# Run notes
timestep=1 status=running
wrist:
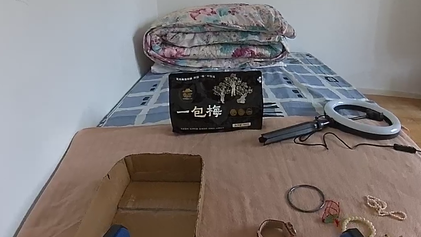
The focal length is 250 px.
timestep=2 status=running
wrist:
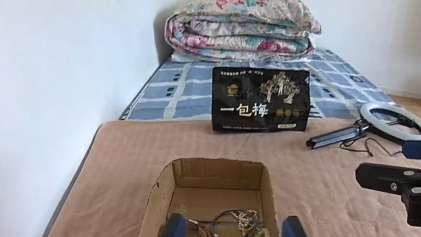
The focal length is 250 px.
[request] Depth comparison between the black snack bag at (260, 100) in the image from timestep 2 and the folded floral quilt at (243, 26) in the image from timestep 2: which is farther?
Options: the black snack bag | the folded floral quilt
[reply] the folded floral quilt
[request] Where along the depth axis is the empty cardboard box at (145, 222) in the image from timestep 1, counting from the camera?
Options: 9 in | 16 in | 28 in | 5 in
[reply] 16 in
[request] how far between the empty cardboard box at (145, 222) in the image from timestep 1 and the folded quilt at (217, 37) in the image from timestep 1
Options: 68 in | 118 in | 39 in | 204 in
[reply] 39 in
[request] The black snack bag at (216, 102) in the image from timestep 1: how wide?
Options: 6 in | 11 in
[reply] 6 in
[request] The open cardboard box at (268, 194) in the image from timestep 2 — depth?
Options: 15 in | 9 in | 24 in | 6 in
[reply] 15 in
